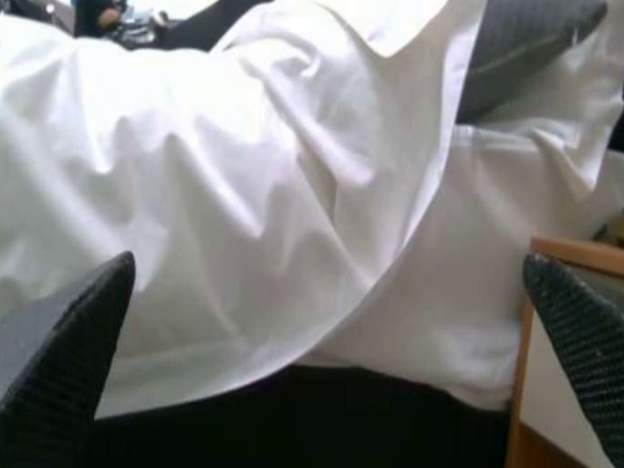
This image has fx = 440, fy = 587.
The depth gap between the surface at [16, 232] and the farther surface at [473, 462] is 275 mm.
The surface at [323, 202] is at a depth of 270 mm.
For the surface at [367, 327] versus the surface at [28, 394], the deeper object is the surface at [367, 327].
